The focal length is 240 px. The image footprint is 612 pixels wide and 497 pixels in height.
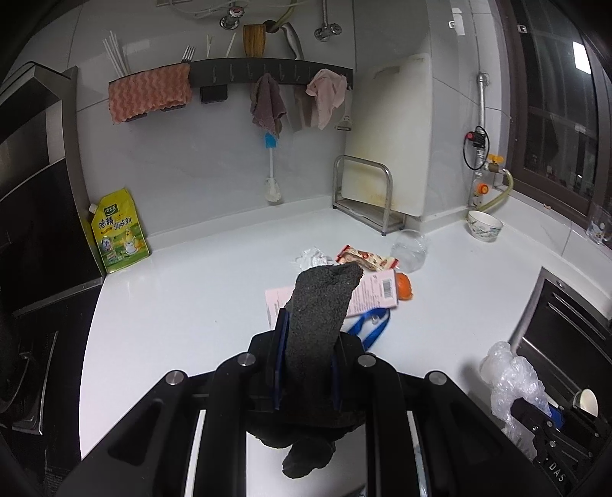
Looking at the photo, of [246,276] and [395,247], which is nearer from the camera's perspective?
[246,276]

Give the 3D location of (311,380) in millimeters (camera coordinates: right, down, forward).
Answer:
(2, 46, 79)

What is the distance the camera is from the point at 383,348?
279 mm

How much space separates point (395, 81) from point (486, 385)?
2.042ft

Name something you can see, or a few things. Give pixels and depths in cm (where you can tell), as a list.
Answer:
- window (555, 115)
- wall rail (268, 69): 38.8 cm

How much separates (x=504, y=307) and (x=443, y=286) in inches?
5.50

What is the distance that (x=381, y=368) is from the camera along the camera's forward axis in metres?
0.07

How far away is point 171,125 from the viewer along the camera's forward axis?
399mm

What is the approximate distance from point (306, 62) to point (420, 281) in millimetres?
553

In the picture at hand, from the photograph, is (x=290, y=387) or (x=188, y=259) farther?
(x=188, y=259)

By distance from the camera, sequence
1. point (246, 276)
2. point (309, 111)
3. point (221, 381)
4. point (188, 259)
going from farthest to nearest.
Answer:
1. point (309, 111)
2. point (188, 259)
3. point (246, 276)
4. point (221, 381)

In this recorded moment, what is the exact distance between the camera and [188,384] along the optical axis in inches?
2.49

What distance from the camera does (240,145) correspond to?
0.50m

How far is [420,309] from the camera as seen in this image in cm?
33.6

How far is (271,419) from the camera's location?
0.08 m

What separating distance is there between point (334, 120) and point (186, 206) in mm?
434

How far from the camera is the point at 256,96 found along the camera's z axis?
0.41 m

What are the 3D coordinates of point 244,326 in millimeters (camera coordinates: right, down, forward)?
(-87, 99, 315)
